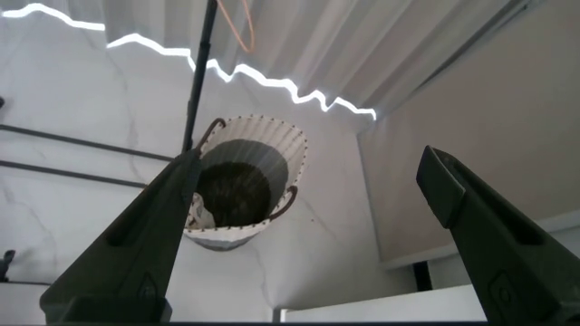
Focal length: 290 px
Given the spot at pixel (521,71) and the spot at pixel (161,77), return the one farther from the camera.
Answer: The spot at pixel (161,77).
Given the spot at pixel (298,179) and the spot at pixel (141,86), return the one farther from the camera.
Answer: The spot at pixel (141,86).
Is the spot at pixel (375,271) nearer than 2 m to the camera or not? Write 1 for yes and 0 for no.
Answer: 1
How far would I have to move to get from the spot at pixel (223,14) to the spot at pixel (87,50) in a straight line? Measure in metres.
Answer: 0.67 m.
